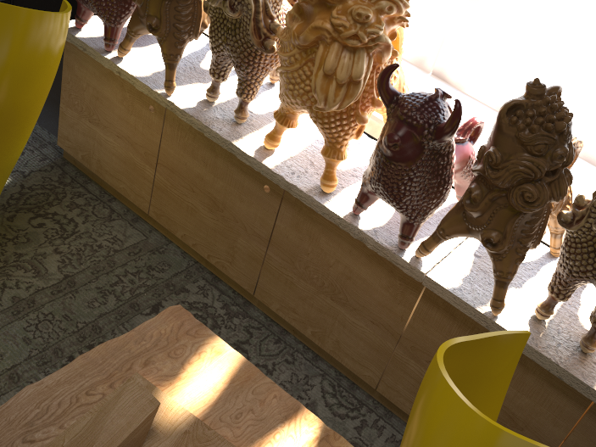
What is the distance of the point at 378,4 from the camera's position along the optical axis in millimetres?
1580

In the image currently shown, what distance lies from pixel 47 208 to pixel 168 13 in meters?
0.80

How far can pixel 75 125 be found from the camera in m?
2.47

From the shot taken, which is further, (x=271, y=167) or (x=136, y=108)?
(x=136, y=108)

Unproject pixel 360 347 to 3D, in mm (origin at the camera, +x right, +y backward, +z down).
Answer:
(171, -2046, 336)

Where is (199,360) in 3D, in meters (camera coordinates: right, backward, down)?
(-0.22, -1.69, 0.31)

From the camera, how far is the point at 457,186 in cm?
199

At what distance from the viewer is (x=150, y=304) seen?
2.20m

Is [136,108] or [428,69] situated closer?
[136,108]

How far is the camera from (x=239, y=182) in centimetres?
210

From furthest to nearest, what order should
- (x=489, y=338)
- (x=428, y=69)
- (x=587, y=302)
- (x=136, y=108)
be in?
(x=428, y=69) > (x=136, y=108) > (x=587, y=302) > (x=489, y=338)

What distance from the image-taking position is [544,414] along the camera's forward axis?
69.2 inches

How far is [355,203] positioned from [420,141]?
1.02 feet

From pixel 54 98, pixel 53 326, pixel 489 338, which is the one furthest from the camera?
pixel 54 98

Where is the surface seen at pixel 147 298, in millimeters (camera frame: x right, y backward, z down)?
(-439, -2212, 220)

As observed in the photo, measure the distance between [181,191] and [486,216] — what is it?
3.30 ft

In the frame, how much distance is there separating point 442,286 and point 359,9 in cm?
66

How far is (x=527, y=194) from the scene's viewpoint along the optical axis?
151cm

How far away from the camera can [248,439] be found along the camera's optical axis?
1.56 m

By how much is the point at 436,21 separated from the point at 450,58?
14 centimetres

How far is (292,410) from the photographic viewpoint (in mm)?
1648

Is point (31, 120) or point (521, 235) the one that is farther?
point (31, 120)

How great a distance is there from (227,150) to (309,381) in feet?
2.25
